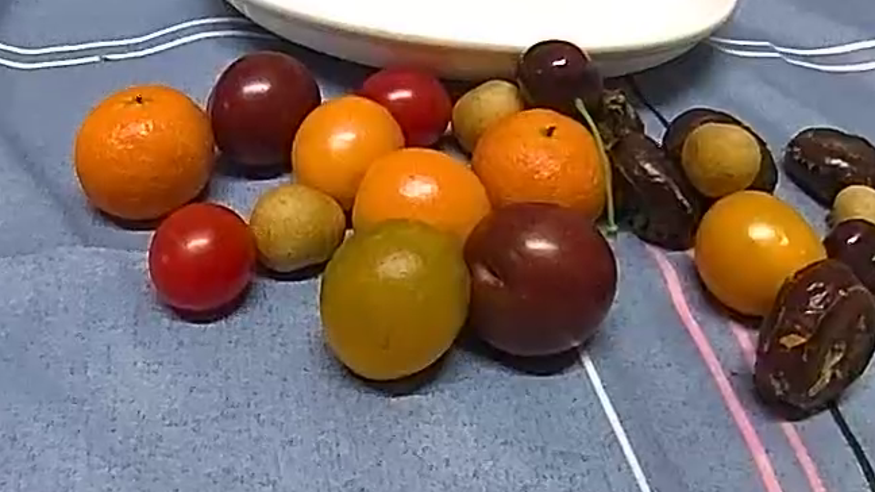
1. For the green-yellow fruit near (394, 288) to end up at the red tomato near (200, 246), does it shift right or left?
Left
2. Quick one: the green-yellow fruit near (394, 288) narrower than 1in?
No
3. Does the red tomato near (200, 246) have a width smaller than 0.61in?
No
